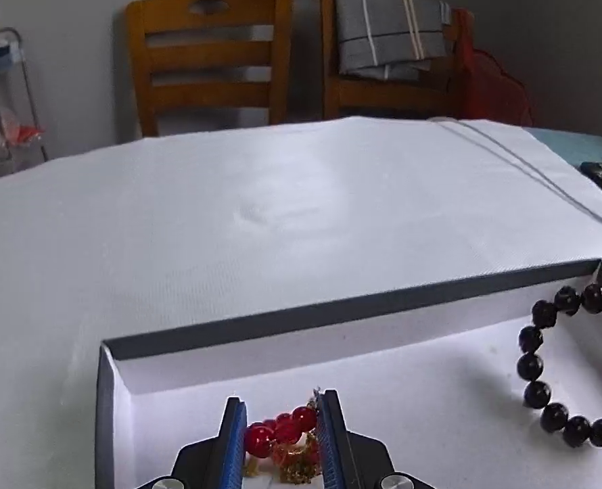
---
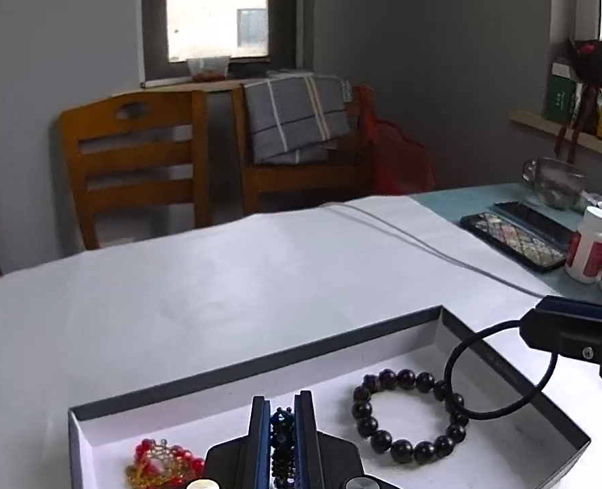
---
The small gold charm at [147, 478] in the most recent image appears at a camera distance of 8.3 in.
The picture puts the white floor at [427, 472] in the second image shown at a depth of 8.9 in.
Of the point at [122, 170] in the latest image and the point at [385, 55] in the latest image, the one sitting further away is the point at [385, 55] in the latest image.
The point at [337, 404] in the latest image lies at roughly 11.1 in from the camera.
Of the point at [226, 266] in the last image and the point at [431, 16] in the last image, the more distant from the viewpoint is the point at [431, 16] in the last image.
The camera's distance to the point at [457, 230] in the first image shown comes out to 12.1 in.
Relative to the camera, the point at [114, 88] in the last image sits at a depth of 41.9 in.
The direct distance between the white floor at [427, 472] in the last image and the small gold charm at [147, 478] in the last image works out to 7.0 in.
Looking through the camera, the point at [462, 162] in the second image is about 47.1 in away.
